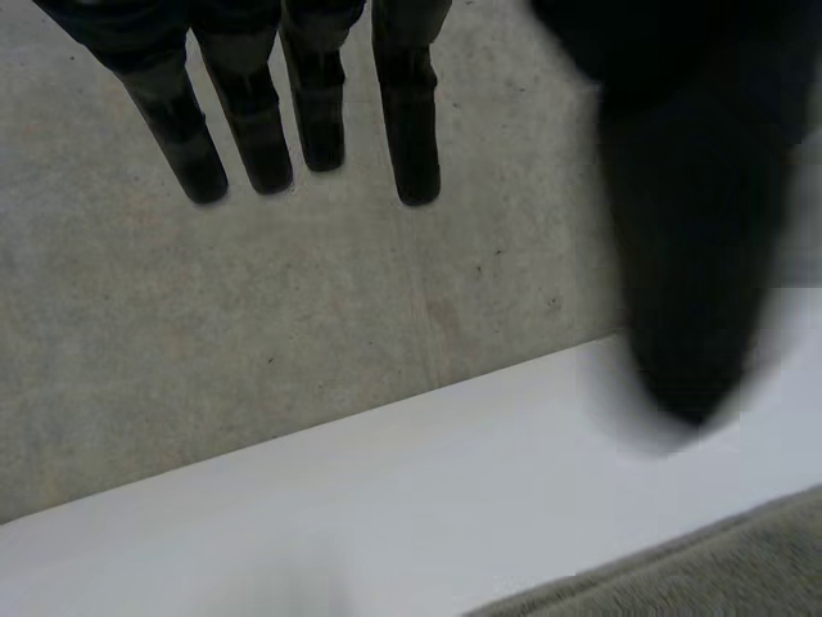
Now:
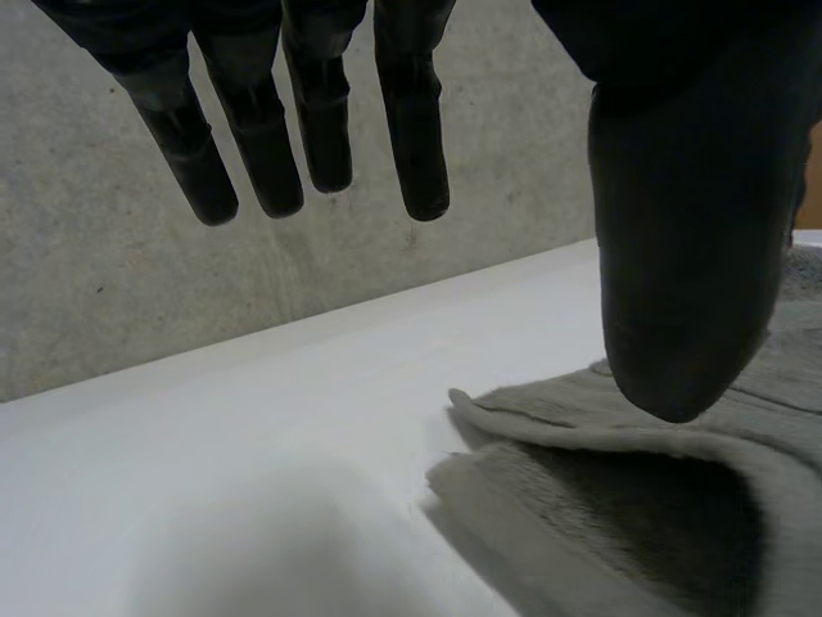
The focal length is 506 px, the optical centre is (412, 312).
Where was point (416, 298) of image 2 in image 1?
[566, 366]
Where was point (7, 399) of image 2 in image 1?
[191, 461]
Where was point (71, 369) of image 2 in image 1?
[244, 434]
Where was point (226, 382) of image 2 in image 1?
[403, 461]
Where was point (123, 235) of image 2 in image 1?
[292, 309]
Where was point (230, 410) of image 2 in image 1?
[423, 498]
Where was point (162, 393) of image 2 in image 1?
[340, 469]
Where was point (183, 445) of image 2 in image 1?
[390, 537]
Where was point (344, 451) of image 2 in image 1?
[577, 566]
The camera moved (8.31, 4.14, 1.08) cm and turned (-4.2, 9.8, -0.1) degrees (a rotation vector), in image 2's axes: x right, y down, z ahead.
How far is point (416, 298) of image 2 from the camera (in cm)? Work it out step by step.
Same point in image 1: (566, 366)
Lens distortion: small
With the camera's turn undone = (566, 366) rotated by (4.2, -9.8, 0.1) degrees = (475, 328)
Shift in x = 475 - 416 = 59 px
Pixels from centre = 475 - 412 = 63 px
Depth = (focal length · move right - pixels from centre · move ahead) / shift = (506 · 8.31 - 63 · 1.08) / 59 = (4204.86 - 68.04) / 59 = 4136.82 / 59 = 70.1 cm
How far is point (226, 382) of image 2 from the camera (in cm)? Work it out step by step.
Same point in image 1: (403, 461)
Lens distortion: small
With the camera's turn undone = (403, 461) rotated by (4.2, -9.8, 0.1) degrees = (316, 424)
Shift in x = 316 - 226 = 90 px
Pixels from centre = 316 - 412 = -96 px
Depth = (focal length · move right - pixels from centre · move ahead) / shift = (506 · 8.31 - (-96) · 1.08) / 90 = (4204.86 - (-103.68)) / 90 = 4308.54 / 90 = 47.9 cm
